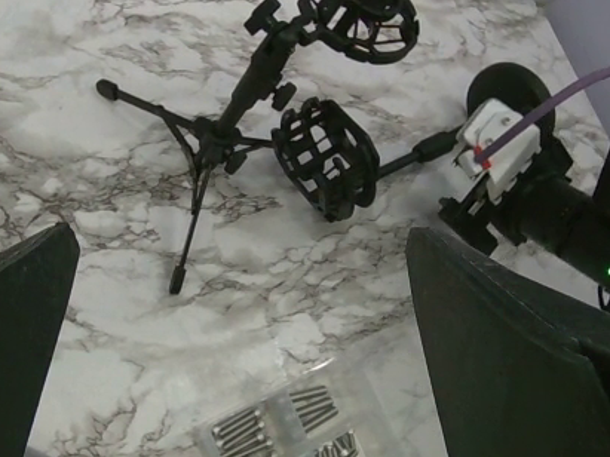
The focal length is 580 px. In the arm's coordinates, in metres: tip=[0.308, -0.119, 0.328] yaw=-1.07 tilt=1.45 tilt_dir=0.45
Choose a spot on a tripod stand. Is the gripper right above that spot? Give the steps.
Tripod stand: at (236, 112)
Where the gripper would land: (74, 424)
Gap right in the picture: about 0.065 m
Gap up in the picture: about 0.203 m
Picture right, in the arm's axes = (cos(yaw), sin(yaw)) = (cos(-1.07), sin(-1.07)) = (0.480, -0.877)
Picture up, in the arm's axes = (-sin(yaw), cos(yaw)) = (0.877, 0.480)
Move = gap right * picture right + gap up * picture up = 0.065 * (0.480, -0.877) + 0.203 * (0.877, 0.480) = (0.209, 0.040) m
Target = tip + move = (0.308, -0.119) + (0.209, 0.040) = (0.517, -0.079) m
Distance to move = sqrt(0.209^2 + 0.040^2) = 0.213 m
Lined up (within 0.02 m)? 0.213 >= 0.02, so no
